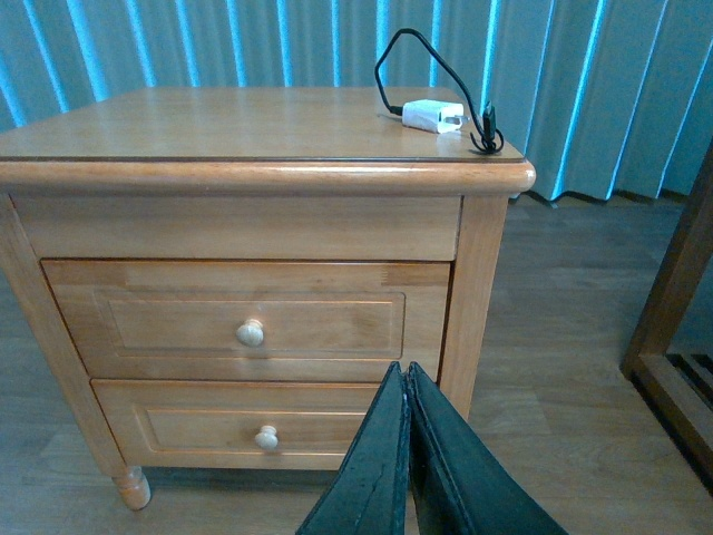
Measured from the camera, the point at (x=253, y=346) is 41.8 centimeters away.
Measured from the camera, the point at (x=511, y=323) is 96.5 centimeters away.
The z-distance from the camera to the point at (x=619, y=174) is 153.9 centimeters.
Along the camera's viewing axis, the point at (x=498, y=440) is 70.6 centimeters out.
The depth of the point at (x=381, y=365) is 45.0 centimeters.
Measured from the camera, the point at (x=90, y=488) is 63.3 centimeters away.
The camera sees the point at (x=266, y=353) at a depth of 44.5 centimeters.
